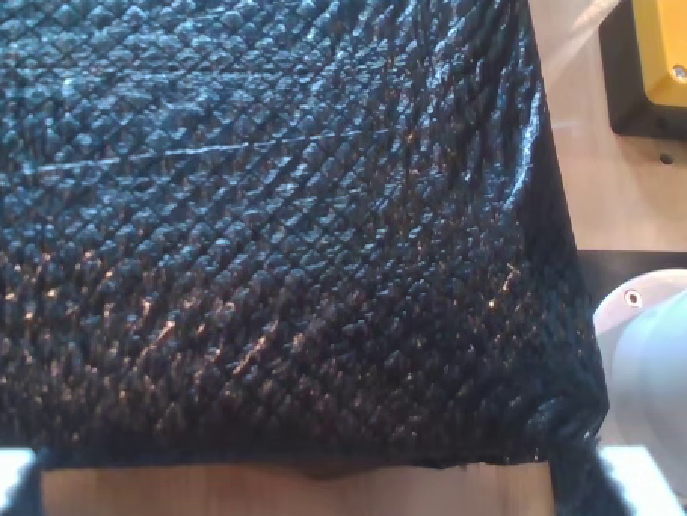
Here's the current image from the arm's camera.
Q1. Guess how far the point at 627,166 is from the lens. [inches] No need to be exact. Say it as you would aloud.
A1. Nineteen inches

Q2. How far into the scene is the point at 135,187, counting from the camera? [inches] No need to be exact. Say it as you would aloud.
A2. Twelve inches

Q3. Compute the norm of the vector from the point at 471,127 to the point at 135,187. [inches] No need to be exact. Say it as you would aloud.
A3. Five inches

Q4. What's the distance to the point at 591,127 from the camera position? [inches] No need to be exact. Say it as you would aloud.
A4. Nineteen inches

